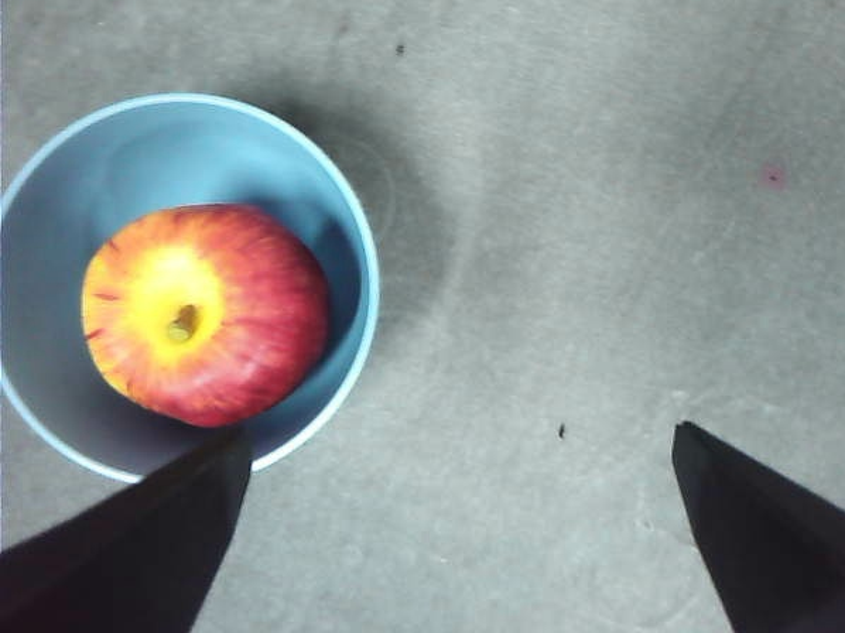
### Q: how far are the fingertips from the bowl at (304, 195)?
It's 144mm.

